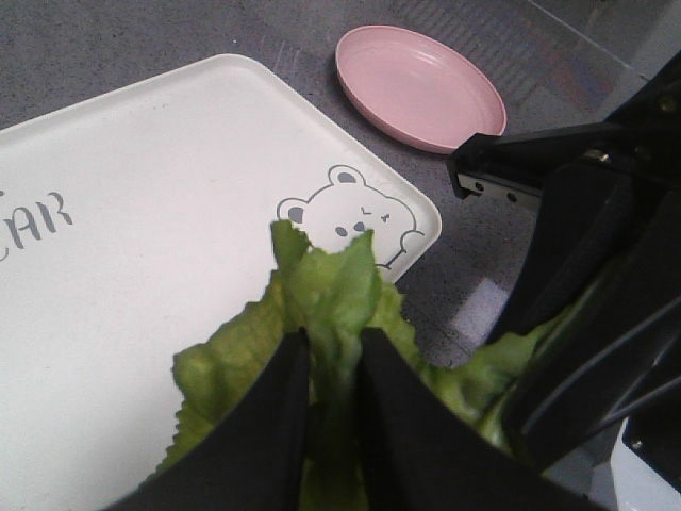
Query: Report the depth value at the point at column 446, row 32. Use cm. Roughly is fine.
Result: 71 cm
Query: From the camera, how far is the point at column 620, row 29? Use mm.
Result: 917 mm
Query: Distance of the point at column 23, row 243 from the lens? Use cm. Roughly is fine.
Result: 33 cm
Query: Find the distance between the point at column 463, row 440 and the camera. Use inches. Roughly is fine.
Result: 3 in
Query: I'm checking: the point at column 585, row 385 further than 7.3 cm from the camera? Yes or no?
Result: yes
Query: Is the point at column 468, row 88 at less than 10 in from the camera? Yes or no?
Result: no
